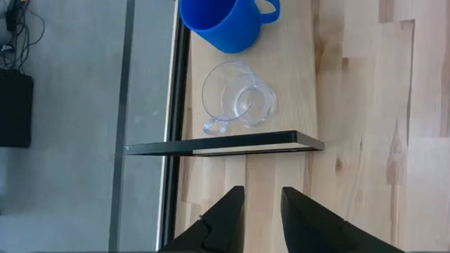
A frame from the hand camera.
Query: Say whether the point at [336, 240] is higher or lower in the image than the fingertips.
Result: Lower.
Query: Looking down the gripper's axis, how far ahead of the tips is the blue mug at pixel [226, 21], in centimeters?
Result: 25 cm.
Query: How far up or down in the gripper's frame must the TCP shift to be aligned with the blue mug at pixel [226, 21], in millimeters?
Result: 93 mm up.
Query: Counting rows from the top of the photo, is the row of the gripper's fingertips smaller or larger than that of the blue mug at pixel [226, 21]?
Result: Larger.
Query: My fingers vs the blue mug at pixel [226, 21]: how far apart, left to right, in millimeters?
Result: 26 mm to the left.
